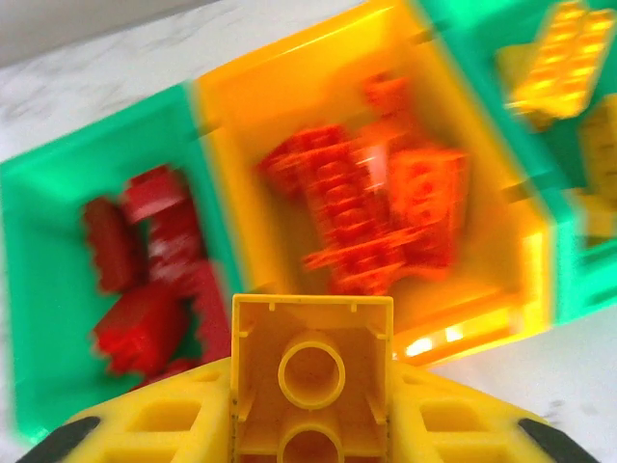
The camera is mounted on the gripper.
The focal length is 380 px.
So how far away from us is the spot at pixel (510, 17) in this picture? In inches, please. 8.9 inches
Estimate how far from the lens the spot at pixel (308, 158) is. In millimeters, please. 216 millimeters
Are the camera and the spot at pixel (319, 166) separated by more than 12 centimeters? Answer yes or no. yes
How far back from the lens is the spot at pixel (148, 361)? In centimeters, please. 20.2 centimeters
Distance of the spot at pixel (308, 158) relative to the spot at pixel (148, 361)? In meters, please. 0.140 meters
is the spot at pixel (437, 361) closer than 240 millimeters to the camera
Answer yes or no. yes
